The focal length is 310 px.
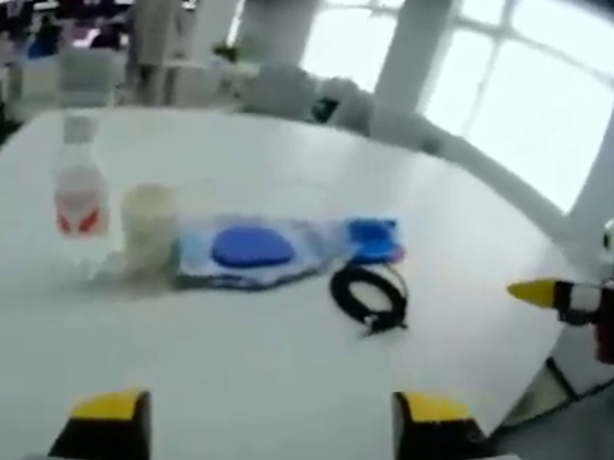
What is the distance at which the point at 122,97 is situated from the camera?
6.287 ft

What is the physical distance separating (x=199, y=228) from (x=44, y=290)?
0.678 feet

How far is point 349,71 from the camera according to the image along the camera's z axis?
3452 millimetres

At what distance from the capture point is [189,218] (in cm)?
41.5

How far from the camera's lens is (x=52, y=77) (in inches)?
97.50

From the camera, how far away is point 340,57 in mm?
3546

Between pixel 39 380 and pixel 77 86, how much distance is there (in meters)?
2.290

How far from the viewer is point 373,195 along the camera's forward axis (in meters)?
0.744

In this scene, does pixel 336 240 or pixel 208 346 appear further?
pixel 336 240

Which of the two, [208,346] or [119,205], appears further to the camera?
[119,205]

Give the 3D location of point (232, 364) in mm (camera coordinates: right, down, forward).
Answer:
(-63, 118, 246)

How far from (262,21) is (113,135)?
523.9 cm

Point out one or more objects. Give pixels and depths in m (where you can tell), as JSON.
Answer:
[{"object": "blue packet", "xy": [373, 237], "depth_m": 0.492}, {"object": "red label", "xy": [80, 199], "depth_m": 0.215}, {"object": "pale cup", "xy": [150, 222], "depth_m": 0.265}, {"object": "white table", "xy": [270, 407], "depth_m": 0.223}, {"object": "coiled black cable", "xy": [370, 293]}]

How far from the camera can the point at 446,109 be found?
250.3 centimetres

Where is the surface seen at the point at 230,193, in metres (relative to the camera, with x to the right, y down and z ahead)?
(-0.130, -0.064, 0.515)

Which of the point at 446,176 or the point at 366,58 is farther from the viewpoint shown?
the point at 366,58

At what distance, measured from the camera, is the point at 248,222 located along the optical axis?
0.422m

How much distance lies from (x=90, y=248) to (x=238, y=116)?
90.0 cm
